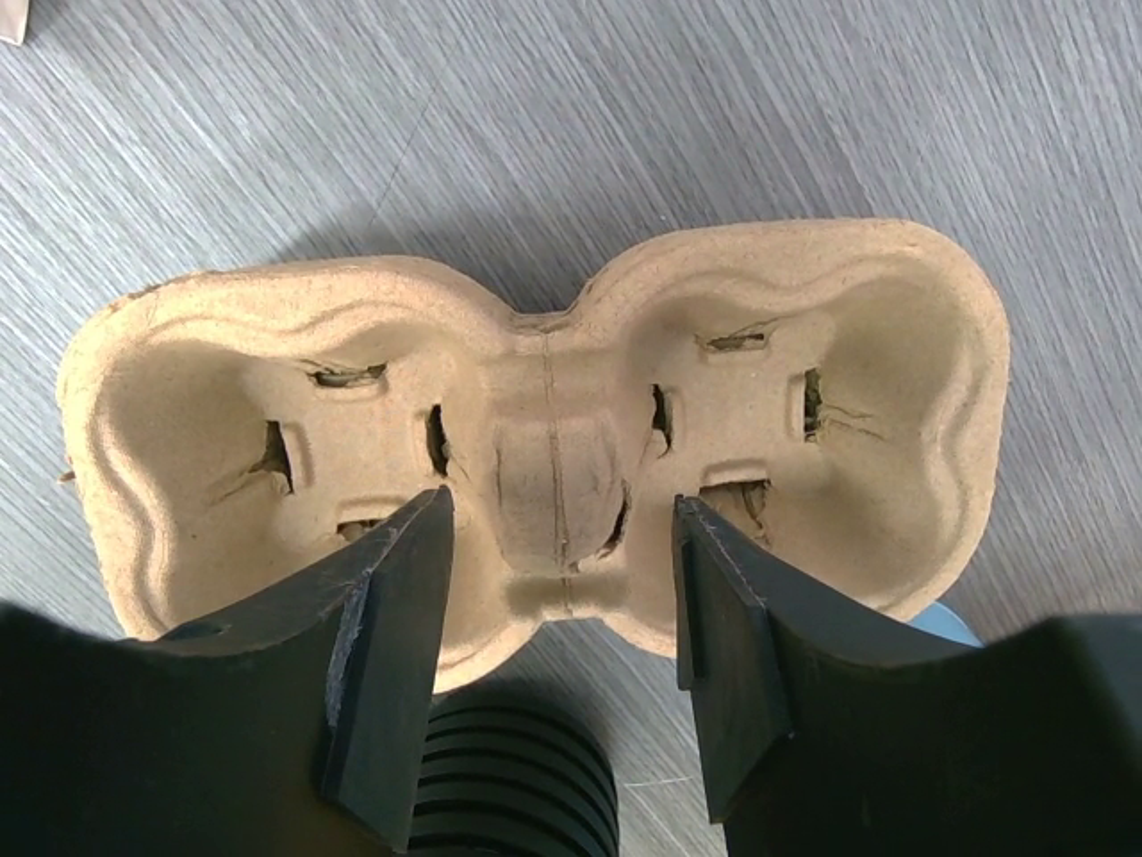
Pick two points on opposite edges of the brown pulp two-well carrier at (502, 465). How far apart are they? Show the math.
Physical size ≈ 21.1 cm
Endpoints: (82, 502), (1000, 423)
Size in the image = √((1000 − 82)² + (502 − 423)²) = 921 px
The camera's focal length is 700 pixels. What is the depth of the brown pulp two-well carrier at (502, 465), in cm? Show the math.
Distance = focal length × physical size / size in the image = 700 × 21.1 / 921 = 16.0 cm
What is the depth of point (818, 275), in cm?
15.3
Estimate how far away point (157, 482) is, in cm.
15.8
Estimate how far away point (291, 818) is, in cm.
7.1
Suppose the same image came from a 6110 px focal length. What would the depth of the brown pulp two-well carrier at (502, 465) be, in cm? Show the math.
Distance = focal length × physical size / size in the image = 6110 × 21.1 / 921 = 140.0 cm
